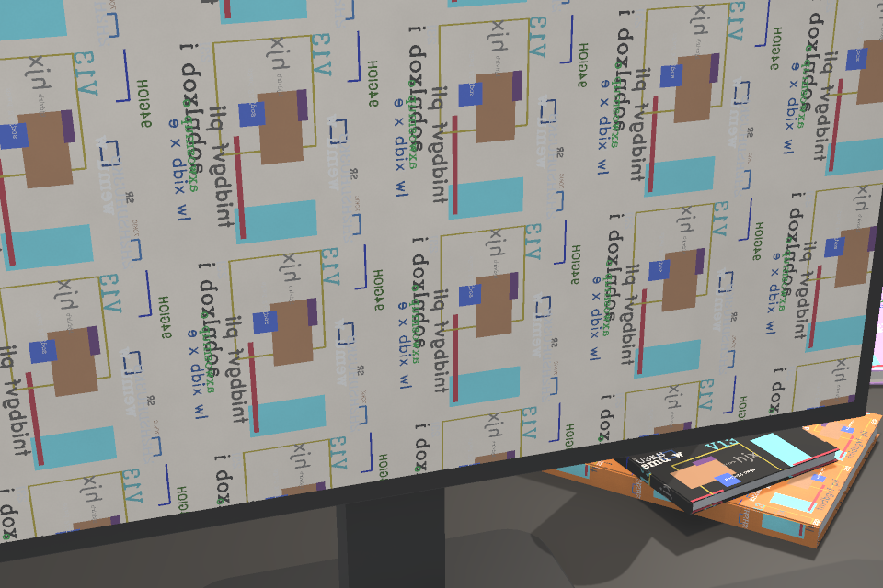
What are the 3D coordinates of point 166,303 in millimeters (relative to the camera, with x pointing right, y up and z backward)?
(-129, -5, -650)

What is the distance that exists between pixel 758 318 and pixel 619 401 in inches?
3.50

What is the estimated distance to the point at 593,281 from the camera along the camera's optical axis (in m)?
0.715

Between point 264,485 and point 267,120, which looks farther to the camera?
point 264,485

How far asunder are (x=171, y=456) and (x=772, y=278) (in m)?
0.330

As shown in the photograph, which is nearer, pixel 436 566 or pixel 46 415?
pixel 46 415

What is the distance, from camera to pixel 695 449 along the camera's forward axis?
927 millimetres

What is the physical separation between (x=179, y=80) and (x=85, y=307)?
0.378ft

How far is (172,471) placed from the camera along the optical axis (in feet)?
2.251

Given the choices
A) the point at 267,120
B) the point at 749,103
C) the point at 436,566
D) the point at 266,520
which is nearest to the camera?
the point at 267,120

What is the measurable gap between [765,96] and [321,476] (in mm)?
297

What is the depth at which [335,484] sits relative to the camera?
0.717 m

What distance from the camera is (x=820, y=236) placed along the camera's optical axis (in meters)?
0.746

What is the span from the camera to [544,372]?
0.728m

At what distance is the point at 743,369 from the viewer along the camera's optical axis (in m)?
0.766

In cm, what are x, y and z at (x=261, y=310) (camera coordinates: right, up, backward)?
(-8.6, -0.8, -66.6)

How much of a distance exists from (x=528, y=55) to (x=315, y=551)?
1.199 feet

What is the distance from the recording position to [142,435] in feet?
2.209

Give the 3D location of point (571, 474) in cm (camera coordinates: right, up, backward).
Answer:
(8.8, -12.2, -93.9)

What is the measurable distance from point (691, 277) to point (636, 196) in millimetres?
60

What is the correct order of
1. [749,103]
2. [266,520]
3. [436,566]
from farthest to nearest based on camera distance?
[266,520], [436,566], [749,103]

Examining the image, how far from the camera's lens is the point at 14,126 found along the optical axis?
0.598 metres

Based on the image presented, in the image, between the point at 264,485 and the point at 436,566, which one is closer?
the point at 264,485
